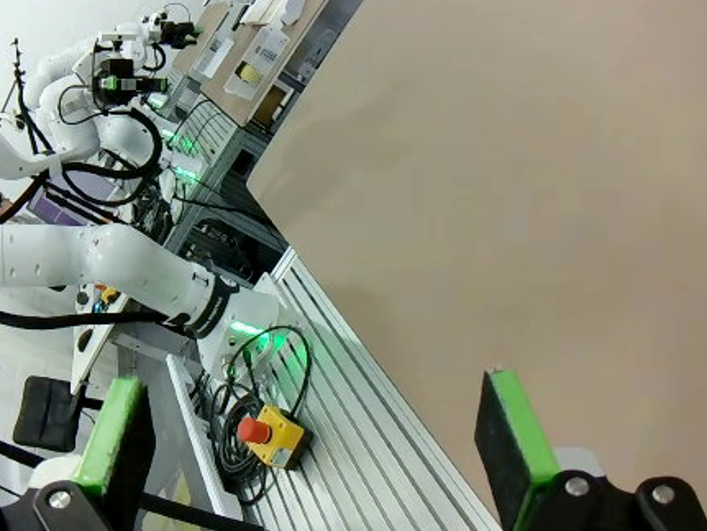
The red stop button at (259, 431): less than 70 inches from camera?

yes

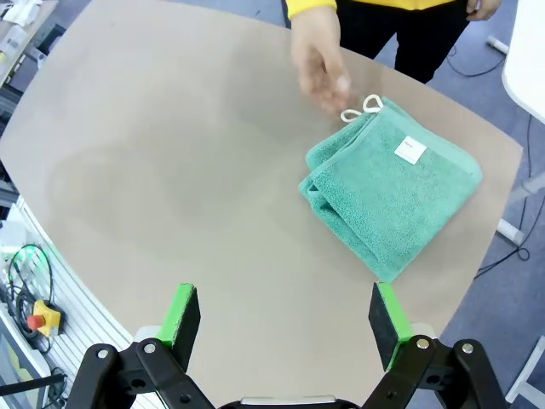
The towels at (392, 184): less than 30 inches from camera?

yes

